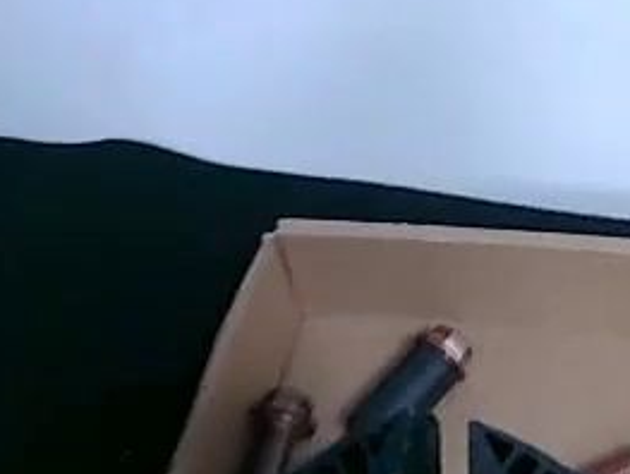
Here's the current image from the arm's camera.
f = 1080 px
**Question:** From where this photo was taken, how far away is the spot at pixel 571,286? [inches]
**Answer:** 13.3 inches

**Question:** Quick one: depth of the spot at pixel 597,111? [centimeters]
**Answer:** 35.4 centimeters

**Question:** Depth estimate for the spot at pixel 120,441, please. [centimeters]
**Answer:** 37.0 centimeters

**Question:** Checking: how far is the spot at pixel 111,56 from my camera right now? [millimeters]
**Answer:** 414 millimeters

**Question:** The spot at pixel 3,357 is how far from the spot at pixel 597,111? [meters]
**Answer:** 0.226 meters

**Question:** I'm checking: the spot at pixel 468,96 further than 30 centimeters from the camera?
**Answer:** yes

